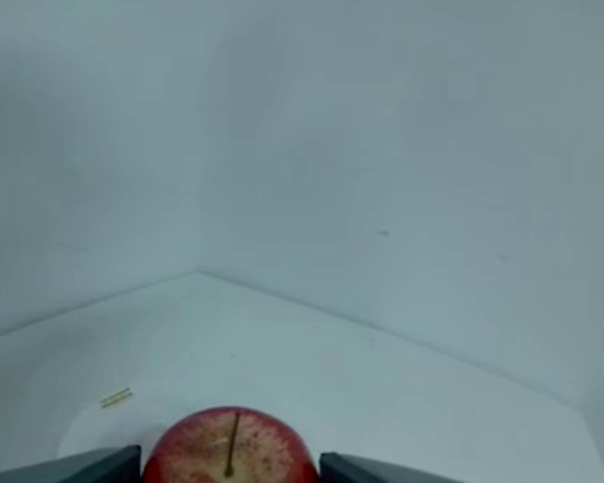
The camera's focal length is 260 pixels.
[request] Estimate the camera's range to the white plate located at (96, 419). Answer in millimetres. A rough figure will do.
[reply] 138 millimeters
